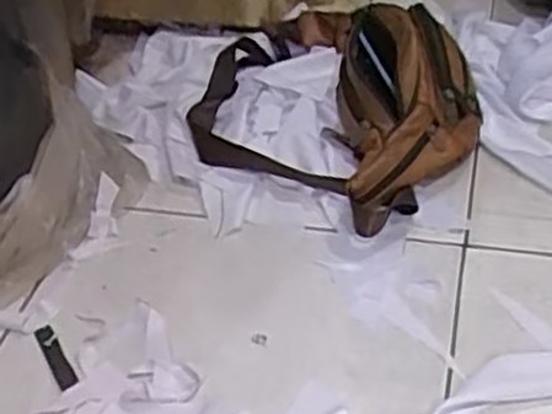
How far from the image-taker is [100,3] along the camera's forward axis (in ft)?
4.121

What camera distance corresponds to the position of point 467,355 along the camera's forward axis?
0.709 metres

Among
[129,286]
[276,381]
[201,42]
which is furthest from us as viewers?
[201,42]

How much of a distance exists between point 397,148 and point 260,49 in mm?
268

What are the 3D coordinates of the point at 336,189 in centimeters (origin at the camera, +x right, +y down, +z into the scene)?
(6.3, -1.8, 87.9)

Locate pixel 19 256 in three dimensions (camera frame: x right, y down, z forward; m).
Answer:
(-0.248, 0.048, 0.821)

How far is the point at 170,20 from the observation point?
3.959ft

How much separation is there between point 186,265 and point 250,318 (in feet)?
0.348

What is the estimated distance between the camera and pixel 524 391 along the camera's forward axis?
0.668 metres

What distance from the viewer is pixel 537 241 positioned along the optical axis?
0.812 meters

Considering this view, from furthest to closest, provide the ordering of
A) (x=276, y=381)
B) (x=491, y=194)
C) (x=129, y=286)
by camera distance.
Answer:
(x=491, y=194), (x=129, y=286), (x=276, y=381)

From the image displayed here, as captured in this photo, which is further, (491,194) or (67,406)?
(491,194)

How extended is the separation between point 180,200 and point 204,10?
40.2 cm

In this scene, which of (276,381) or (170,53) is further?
(170,53)

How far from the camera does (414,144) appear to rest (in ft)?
2.812

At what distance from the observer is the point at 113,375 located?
721mm

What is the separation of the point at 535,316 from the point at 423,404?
0.465ft

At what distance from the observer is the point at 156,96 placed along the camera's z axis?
1.037 meters

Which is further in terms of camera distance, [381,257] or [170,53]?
[170,53]

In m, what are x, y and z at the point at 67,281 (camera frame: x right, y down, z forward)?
(-0.202, 0.073, 0.819)

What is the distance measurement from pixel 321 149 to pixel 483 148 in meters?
0.182

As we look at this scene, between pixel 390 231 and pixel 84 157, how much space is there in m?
0.341

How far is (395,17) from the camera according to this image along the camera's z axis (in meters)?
0.980
